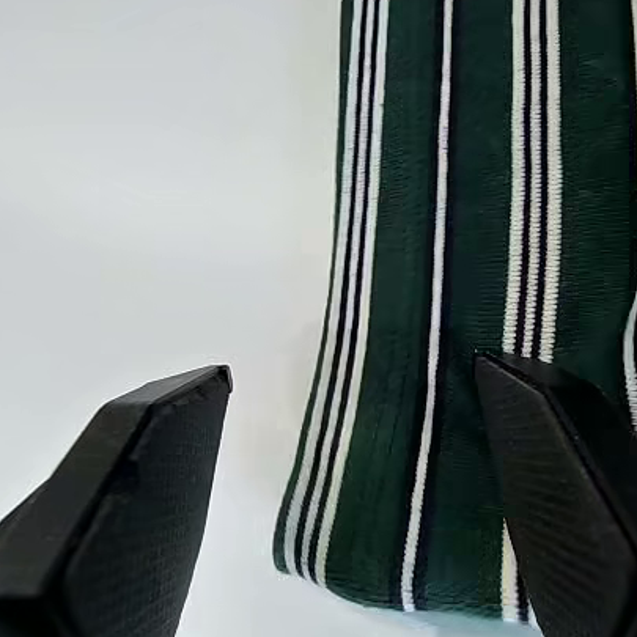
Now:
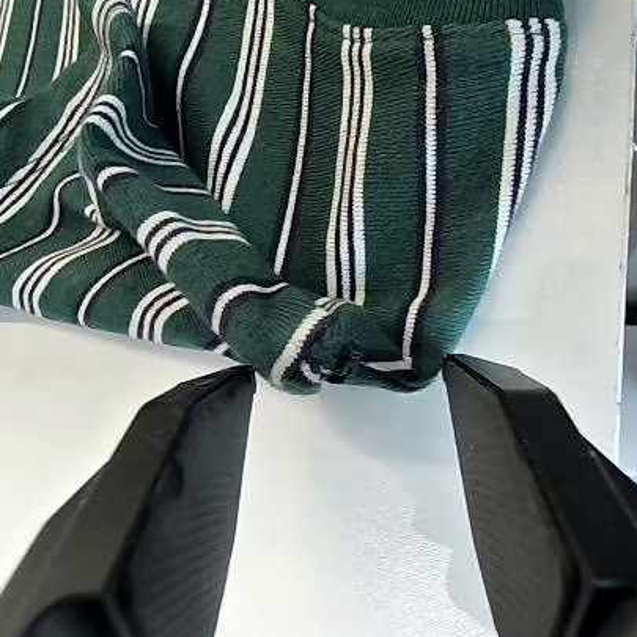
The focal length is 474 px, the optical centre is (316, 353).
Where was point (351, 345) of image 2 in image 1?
moved
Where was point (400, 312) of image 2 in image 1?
moved
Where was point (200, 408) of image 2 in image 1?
on the gripper
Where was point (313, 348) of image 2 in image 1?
moved
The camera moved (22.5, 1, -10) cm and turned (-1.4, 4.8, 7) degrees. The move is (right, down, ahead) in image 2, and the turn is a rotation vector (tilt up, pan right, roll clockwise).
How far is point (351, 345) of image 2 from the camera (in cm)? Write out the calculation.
Match in image 1: it moved, so can't triangulate
Depth by eye: about 9.7 cm
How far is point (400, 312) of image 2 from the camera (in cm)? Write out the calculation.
Match in image 1: it moved, so can't triangulate
Depth by eye: about 10.5 cm
